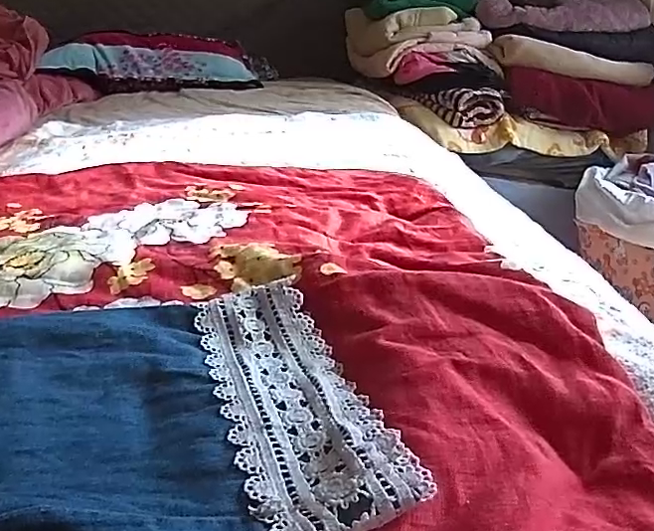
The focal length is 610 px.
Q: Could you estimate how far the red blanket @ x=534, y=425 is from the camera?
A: about 0.292 meters
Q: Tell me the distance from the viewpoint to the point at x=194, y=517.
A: about 0.218 meters
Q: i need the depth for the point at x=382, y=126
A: about 1.099 meters
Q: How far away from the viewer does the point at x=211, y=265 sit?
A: about 0.439 meters
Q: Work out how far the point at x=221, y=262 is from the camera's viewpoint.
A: about 0.444 meters
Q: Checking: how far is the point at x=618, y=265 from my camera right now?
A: about 1.378 meters
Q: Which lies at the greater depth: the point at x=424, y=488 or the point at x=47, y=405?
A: the point at x=47, y=405
